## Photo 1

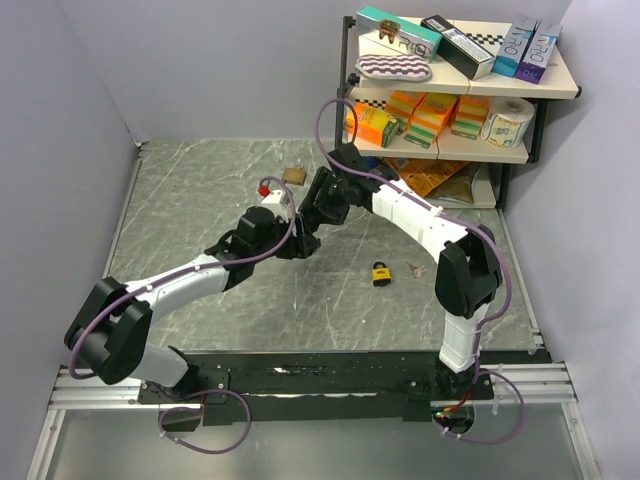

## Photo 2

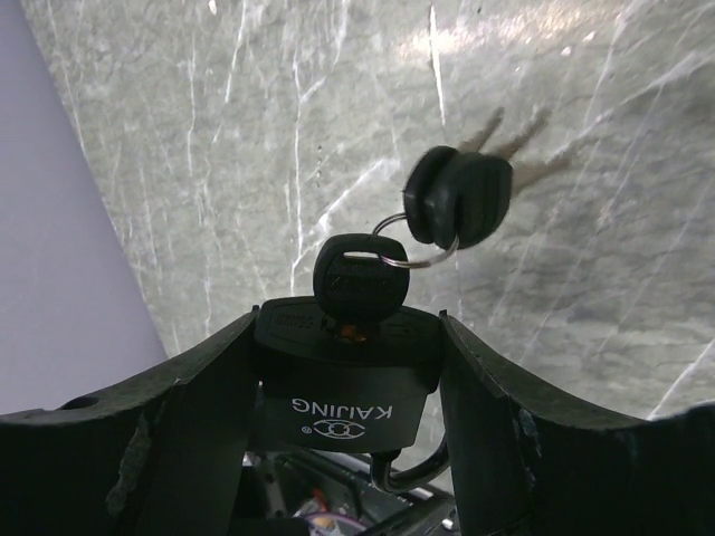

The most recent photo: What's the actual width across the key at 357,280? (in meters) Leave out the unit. 0.028
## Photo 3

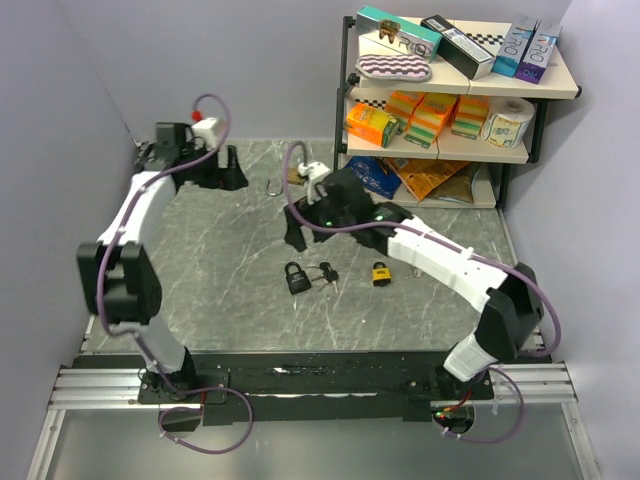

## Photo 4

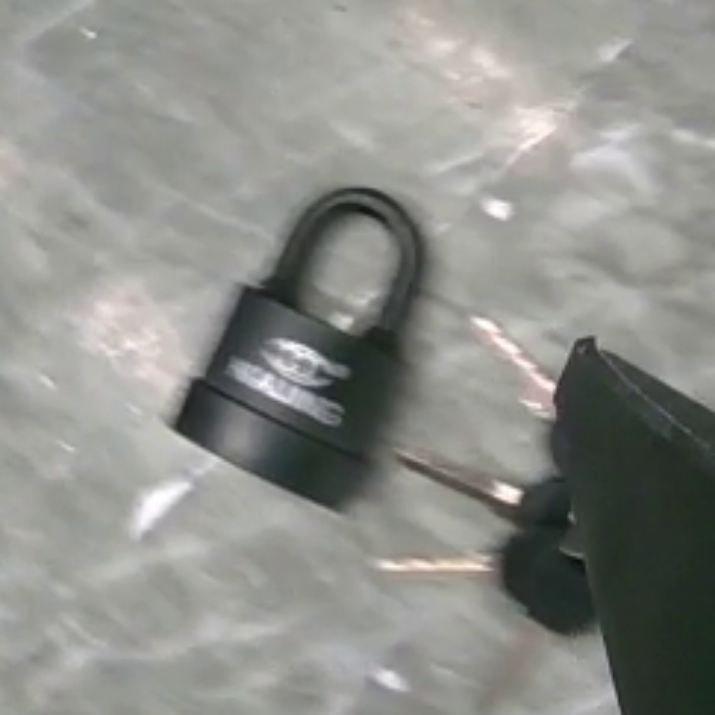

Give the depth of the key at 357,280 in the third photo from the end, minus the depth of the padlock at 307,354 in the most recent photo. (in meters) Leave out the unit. -0.198
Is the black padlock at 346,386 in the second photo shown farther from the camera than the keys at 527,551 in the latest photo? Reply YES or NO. NO
